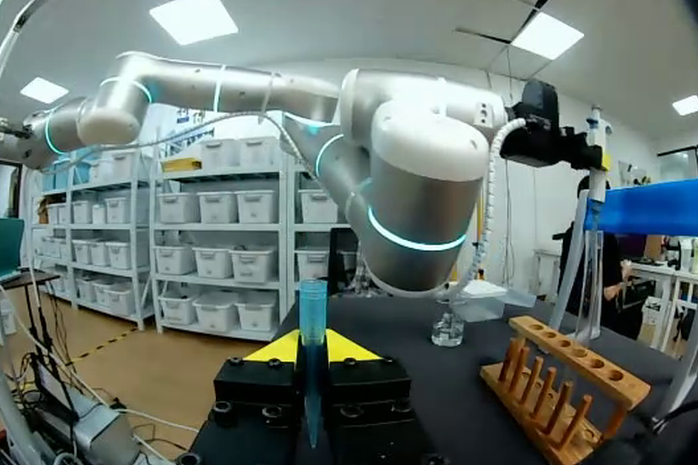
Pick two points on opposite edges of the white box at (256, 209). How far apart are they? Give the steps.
True span ≈ 22.8 cm
Opposite edges: (255, 191), (258, 223)
Span in pixels = √((258 - 255)² + (223 - 191)²) = 32 px
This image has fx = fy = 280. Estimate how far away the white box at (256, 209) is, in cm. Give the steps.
Depth = focal length × true span / span in pixels = 280 × 22.8 / 32 = 199.5 cm
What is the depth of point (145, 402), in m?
1.11
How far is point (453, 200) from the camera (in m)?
0.20
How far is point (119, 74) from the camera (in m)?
0.36
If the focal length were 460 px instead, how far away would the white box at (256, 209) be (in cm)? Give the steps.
Depth = focal length × true span / span in pixels = 460 × 22.8 / 32 = 327.8 cm
